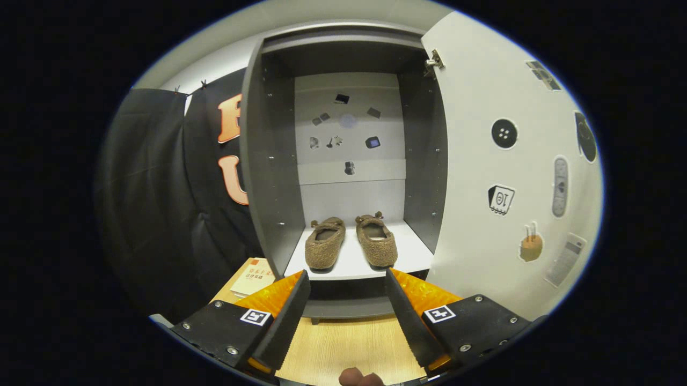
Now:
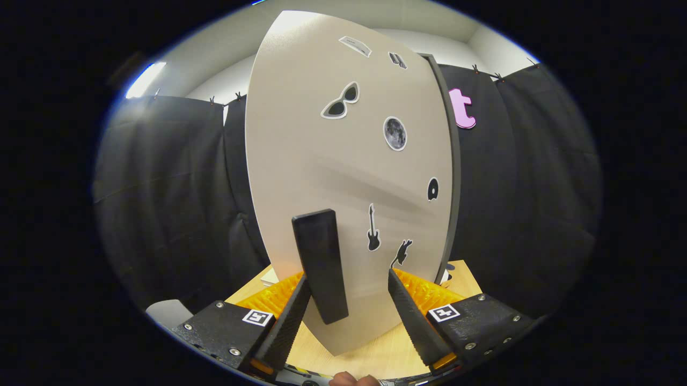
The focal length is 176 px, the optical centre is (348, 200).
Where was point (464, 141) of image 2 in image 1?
hidden
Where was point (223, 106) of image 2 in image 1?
[187, 95]
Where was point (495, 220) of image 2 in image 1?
hidden
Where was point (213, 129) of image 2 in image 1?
[173, 120]
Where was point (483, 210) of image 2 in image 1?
hidden
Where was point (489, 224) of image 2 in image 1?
hidden
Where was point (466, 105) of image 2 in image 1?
hidden
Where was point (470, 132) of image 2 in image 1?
hidden
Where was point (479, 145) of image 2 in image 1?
hidden
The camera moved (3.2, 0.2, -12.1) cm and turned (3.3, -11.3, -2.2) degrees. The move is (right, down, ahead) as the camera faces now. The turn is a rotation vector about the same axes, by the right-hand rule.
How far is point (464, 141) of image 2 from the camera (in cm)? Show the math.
In image 1: hidden, so can't triangulate
Estimated depth ≈ 66.6 cm
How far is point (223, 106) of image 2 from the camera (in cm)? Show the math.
In image 1: (187, 95)
Lens distortion: too large to triangulate
Estimated depth ≈ 86.9 cm
